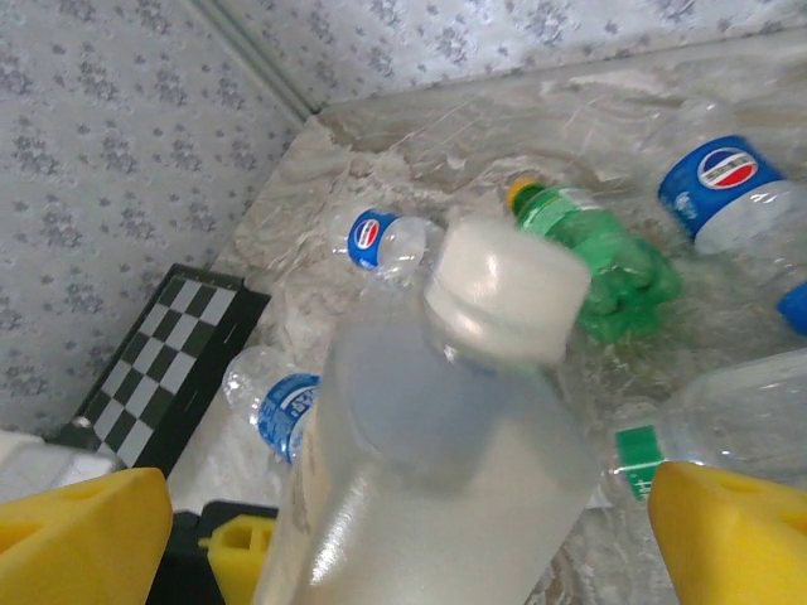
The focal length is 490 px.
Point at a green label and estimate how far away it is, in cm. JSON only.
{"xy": [637, 444], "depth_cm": 23.6}
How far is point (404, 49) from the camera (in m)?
0.591
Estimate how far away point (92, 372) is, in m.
0.629
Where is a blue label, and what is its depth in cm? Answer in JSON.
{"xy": [724, 169], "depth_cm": 27.0}
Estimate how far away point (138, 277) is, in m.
0.653
